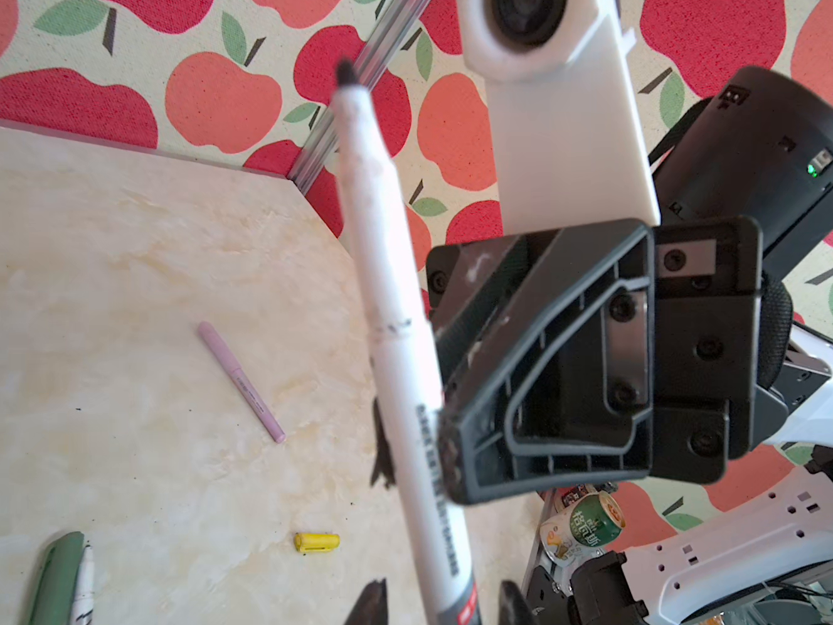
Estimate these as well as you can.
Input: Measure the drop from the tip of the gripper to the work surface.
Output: about 26.2 centimetres
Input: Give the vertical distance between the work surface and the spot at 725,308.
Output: about 34.4 centimetres
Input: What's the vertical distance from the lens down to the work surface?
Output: about 33.4 centimetres
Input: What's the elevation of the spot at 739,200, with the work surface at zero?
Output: about 37.4 centimetres
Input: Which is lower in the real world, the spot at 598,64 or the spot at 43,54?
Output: the spot at 43,54
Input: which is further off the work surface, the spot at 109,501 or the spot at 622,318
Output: the spot at 622,318
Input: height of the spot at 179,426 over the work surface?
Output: about 0.0 centimetres
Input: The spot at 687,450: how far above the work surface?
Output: about 31.5 centimetres
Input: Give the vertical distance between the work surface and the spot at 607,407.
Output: about 30.8 centimetres
